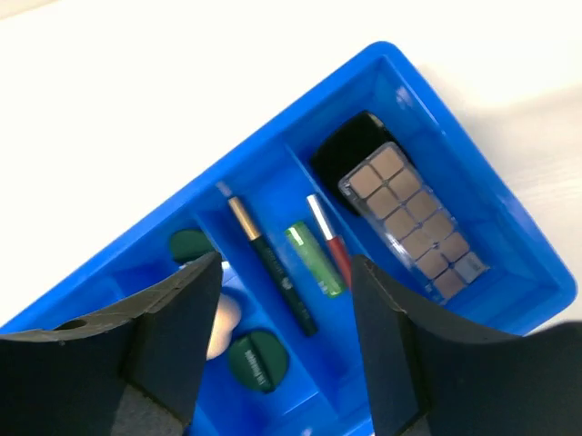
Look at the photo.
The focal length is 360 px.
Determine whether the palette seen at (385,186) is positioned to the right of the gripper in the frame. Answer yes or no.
yes
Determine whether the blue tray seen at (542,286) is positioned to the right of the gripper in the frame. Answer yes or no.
yes
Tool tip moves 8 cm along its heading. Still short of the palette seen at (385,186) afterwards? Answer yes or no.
yes
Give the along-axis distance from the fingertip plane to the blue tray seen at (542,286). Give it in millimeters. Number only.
30
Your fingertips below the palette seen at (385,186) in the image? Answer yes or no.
yes
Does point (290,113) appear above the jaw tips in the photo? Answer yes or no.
yes
